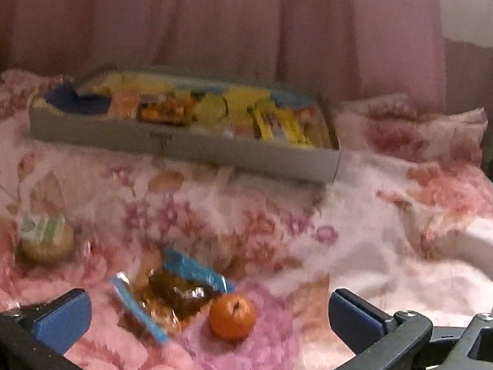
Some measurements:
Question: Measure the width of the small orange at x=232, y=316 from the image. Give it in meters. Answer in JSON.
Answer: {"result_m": 0.038}

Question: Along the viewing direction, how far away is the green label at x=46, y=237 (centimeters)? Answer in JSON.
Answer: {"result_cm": 29.6}

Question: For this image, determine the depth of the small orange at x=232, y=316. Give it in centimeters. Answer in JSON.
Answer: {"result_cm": 26.6}

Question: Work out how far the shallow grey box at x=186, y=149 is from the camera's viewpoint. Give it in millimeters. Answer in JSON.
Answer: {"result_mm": 371}

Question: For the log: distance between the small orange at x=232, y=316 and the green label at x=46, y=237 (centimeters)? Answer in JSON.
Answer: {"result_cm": 17.0}

